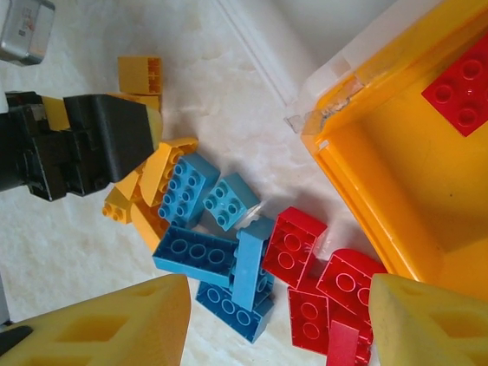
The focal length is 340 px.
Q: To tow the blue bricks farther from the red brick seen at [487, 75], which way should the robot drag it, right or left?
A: left
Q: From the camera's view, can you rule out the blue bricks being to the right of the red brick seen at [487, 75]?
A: yes
